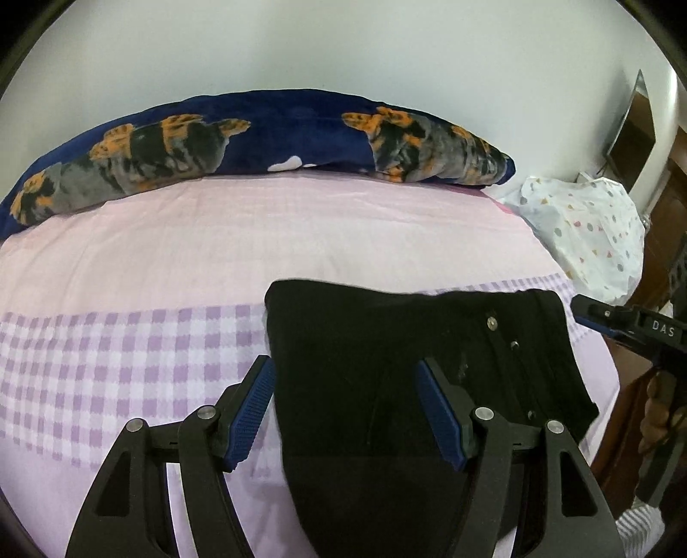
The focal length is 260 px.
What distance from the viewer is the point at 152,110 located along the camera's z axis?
0.747ft

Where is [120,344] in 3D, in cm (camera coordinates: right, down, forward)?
(-18.4, 4.3, 15.6)

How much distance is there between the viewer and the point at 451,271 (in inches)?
13.17

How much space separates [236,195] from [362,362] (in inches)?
10.57

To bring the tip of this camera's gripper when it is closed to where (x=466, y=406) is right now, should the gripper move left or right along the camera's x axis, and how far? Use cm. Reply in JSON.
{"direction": "right", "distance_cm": 4.1}

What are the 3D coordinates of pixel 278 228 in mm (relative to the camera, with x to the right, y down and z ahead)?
(-78, -75, 296)

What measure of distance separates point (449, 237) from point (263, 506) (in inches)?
15.93

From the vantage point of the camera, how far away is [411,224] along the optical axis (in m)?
0.371

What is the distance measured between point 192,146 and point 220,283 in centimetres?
20.3

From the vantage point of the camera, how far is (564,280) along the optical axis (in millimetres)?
442

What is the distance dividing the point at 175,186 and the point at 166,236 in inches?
3.90

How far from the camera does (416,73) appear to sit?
385mm

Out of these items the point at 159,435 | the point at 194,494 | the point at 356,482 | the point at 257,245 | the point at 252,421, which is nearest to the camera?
the point at 194,494

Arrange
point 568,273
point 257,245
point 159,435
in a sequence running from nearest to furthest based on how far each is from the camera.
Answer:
point 159,435, point 257,245, point 568,273

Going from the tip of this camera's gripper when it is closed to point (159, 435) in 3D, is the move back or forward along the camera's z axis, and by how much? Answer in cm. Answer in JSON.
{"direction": "back", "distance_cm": 6.9}

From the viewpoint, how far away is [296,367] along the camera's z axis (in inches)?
6.65

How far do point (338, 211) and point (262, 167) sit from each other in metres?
0.128

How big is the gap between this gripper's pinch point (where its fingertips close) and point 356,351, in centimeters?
4.9

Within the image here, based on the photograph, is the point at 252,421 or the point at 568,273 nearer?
the point at 252,421

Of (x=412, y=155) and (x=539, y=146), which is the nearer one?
(x=412, y=155)

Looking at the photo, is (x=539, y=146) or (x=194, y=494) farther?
(x=539, y=146)

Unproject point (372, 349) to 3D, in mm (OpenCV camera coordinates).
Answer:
(20, 40, 182)

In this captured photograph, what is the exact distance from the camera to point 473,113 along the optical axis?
47.9 cm

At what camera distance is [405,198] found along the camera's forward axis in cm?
41.1

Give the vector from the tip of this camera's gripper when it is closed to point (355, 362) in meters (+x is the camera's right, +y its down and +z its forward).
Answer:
(0.007, 0.013, 0.044)

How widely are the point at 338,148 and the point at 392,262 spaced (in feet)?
0.627

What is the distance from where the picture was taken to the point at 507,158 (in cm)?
49.0
